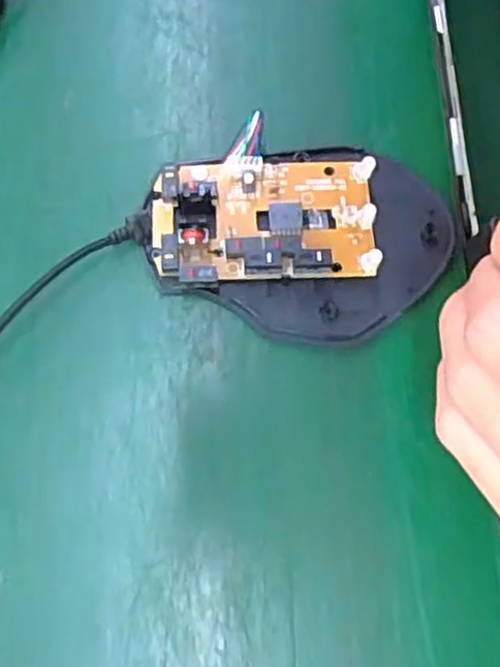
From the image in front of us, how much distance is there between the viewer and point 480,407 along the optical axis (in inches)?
7.11

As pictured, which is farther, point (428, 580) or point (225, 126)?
point (225, 126)

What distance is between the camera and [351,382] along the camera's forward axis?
25.8 cm

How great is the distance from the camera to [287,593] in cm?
24.4

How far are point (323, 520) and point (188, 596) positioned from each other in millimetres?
49

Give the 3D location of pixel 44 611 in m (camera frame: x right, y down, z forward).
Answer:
(-0.065, 0.087, 0.243)

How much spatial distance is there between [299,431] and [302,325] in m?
0.04

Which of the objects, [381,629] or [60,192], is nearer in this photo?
[381,629]

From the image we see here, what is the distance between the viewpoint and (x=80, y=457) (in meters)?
0.25

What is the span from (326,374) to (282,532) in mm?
54

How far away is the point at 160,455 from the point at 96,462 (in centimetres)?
2.2

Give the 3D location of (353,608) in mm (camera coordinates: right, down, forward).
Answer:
(32, 85, 244)

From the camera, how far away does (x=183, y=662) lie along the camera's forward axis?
24.0cm

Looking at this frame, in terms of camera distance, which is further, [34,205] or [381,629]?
[34,205]

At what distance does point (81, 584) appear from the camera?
245 mm

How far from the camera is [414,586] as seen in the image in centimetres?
24.7

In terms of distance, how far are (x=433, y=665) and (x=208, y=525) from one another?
0.265 ft

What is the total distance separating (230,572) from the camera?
0.25 meters

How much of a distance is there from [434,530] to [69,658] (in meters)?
0.12

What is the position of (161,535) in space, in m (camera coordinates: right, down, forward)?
(-0.029, 0.065, 0.249)

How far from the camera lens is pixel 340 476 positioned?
0.829 ft
